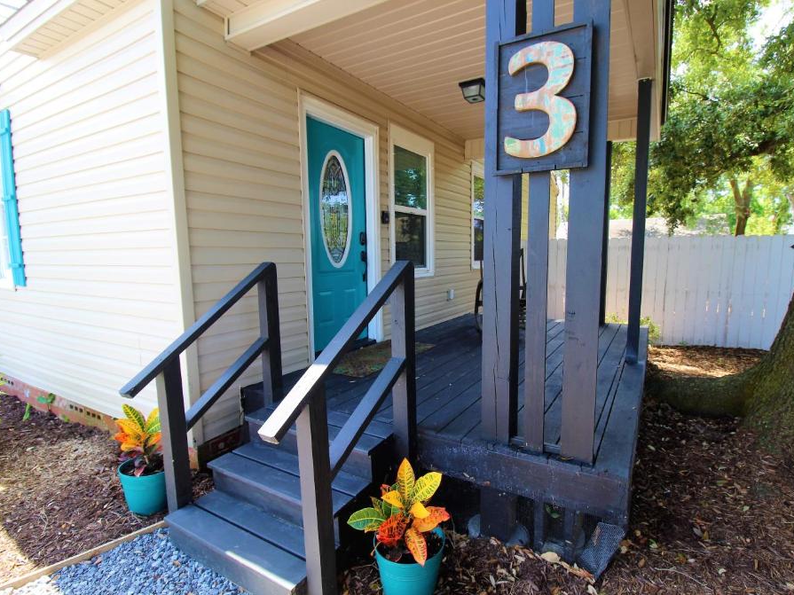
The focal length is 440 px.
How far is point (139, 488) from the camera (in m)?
2.32
